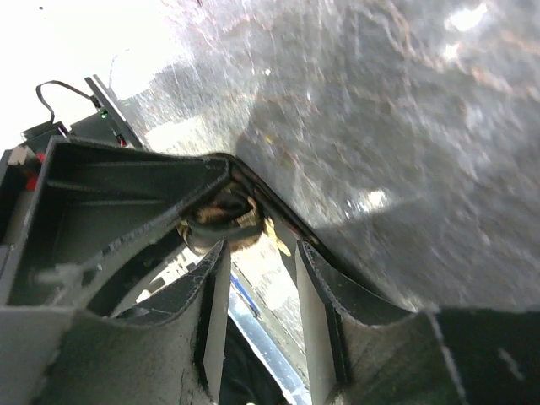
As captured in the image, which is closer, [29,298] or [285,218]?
[29,298]

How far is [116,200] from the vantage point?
5.92 inches

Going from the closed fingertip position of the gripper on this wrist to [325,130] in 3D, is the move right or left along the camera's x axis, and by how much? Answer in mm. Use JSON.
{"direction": "right", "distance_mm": 19}

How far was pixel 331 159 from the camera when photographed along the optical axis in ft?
0.337

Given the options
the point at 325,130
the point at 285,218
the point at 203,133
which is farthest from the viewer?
the point at 203,133

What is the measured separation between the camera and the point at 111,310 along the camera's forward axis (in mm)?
158

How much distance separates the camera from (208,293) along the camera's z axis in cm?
9.2

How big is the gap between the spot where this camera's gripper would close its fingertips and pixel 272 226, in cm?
2.9

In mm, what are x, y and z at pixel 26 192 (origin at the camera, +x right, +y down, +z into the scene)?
(-106, -5, 143)

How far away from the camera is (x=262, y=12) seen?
9.0 centimetres

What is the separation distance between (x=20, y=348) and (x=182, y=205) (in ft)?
0.398

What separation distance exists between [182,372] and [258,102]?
9.1cm

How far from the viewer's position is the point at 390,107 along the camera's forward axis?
0.238 ft

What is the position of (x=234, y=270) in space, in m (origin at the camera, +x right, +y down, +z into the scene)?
(-0.040, 0.081, 0.396)

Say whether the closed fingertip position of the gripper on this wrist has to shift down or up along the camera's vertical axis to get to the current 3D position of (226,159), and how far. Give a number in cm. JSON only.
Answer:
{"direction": "up", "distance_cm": 4.3}

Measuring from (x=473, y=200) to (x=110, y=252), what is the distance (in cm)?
12.5

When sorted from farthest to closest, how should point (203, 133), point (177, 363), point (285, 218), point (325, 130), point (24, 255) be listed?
point (203, 133)
point (285, 218)
point (24, 255)
point (325, 130)
point (177, 363)

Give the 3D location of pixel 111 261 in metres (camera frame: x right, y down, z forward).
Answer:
(-0.064, 0.024, 0.135)

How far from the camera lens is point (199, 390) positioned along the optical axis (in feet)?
0.264

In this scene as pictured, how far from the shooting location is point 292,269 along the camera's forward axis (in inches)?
7.74

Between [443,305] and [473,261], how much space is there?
0.025 m

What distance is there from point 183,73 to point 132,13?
50 mm

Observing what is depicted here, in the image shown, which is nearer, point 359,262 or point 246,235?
point 359,262

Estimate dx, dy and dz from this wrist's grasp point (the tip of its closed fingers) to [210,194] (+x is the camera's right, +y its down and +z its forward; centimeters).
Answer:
(-2.6, -2.5, 1.3)

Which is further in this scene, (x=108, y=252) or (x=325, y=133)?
(x=108, y=252)

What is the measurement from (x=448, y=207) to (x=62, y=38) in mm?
671

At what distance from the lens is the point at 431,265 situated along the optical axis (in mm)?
91
